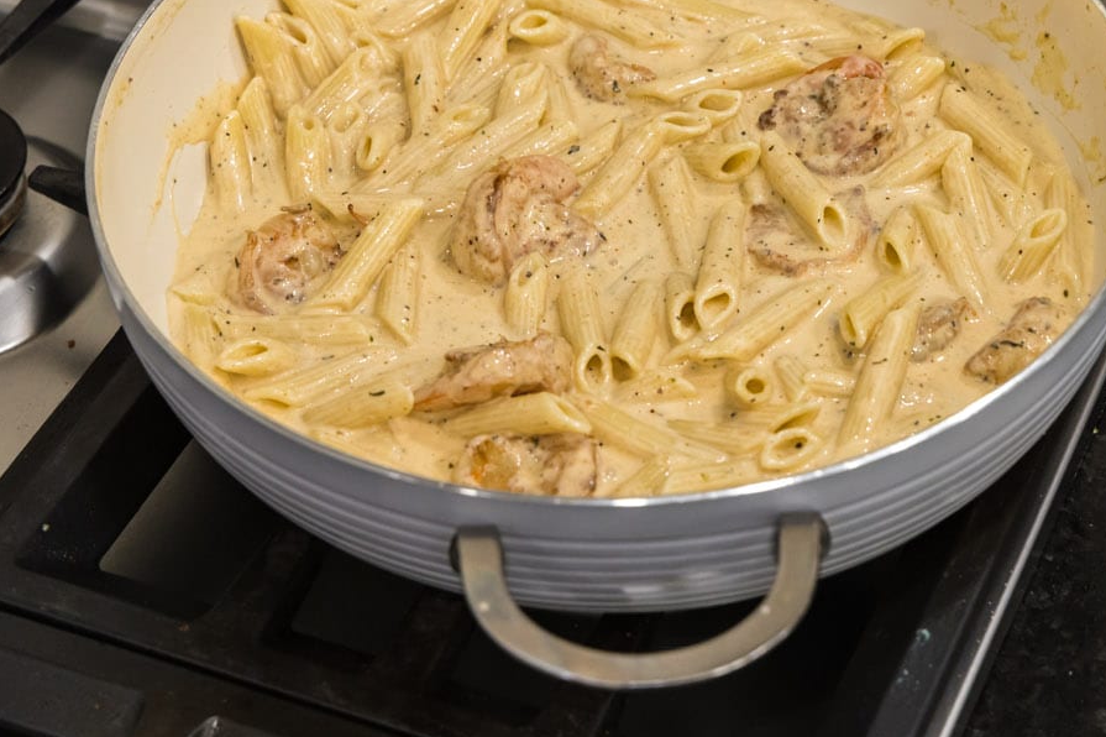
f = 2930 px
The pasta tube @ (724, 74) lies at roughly 86.1 centimeters from the camera.
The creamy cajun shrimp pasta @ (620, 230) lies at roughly 82.1 centimeters from the camera.
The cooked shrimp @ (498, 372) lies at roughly 74.5 centimeters from the camera.
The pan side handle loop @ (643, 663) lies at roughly 64.8 centimeters from the camera.
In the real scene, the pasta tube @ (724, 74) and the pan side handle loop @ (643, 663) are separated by 25.7 centimeters, point to point.
